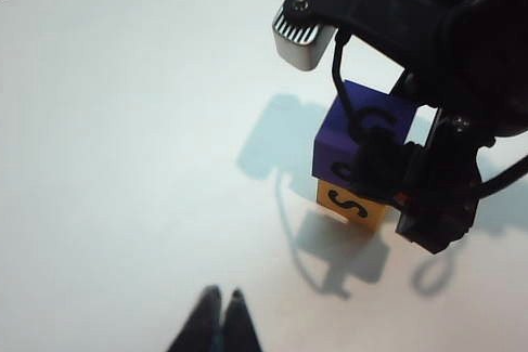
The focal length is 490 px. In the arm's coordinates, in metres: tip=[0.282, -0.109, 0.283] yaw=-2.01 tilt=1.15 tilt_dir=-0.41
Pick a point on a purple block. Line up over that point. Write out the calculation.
Purple block: at (334, 147)
Going straight down, the gripper lands: below the picture
Error right in the picture ≈ 0.037 m
Error up in the picture ≈ 0.137 m
Picture right, in the arm's axes = (cos(yaw), sin(yaw)) = (cos(-2.01), sin(-2.01)) = (-0.425, -0.905)
Picture up, in the arm's axes = (-sin(yaw), cos(yaw)) = (0.905, -0.425)
Move = error right * picture right + error up * picture up = 0.037 * (-0.425, -0.905) + 0.137 * (0.905, -0.425) = (0.108, -0.092) m
Goal = tip + move = (0.282, -0.109) + (0.108, -0.092) = (0.390, -0.201) m
Length of the move = sqrt(0.108^2 + (-0.092)^2) = 0.142 m
Lined up already (within 0.02 m)? 0.142 >= 0.02, so no
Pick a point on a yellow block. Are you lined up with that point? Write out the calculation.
Yellow block: at (363, 212)
Going straight down, the gripper lands: below the picture
Error right in the picture ≈ 0.062 m
Error up in the picture ≈ 0.130 m
Picture right, in the arm's axes = (cos(yaw), sin(yaw)) = (cos(-2.01), sin(-2.01)) = (-0.425, -0.905)
Picture up, in the arm's axes = (-sin(yaw), cos(yaw)) = (0.905, -0.425)
Move = error right * picture right + error up * picture up = 0.062 * (-0.425, -0.905) + 0.130 * (0.905, -0.425) = (0.091, -0.111) m
Goal = tip + move = (0.282, -0.109) + (0.091, -0.111) = (0.373, -0.220) m
Length of the move = sqrt(0.091^2 + (-0.111)^2) = 0.144 m
Lined up (within 0.02 m)? 0.144 >= 0.02, so no
